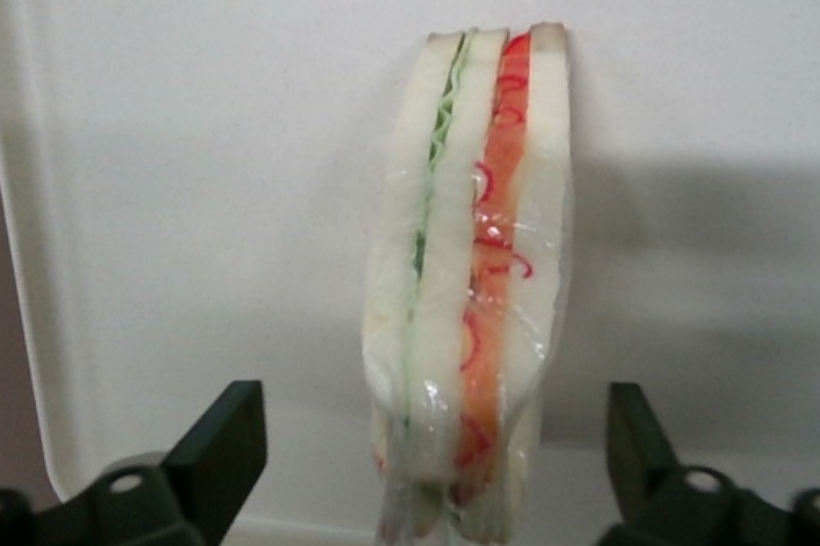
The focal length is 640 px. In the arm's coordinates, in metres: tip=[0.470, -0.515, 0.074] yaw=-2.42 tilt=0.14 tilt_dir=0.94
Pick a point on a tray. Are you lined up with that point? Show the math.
Tray: pixel (812, 53)
Where the gripper would land: (441, 395)
Offset right in the picture ≈ 0.106 m
Offset up in the picture ≈ 0.086 m
Picture right, in the arm's axes = (cos(yaw), sin(yaw)) = (cos(-2.42), sin(-2.42)) = (-0.751, -0.661)
Picture up, in the arm's axes = (-sin(yaw), cos(yaw)) = (0.661, -0.751)
Move = offset right × picture right + offset up × picture up = 0.106 × (-0.751, -0.661) + 0.086 × (0.661, -0.751) = (-0.023, -0.135) m
Target = tip + move = (0.470, -0.515) + (-0.023, -0.135) = (0.447, -0.650) m
Distance to move = √((-0.023)² + (-0.135)²) = 0.137 m
Lined up (within 0.02 m)? 0.137 ≥ 0.02, so no
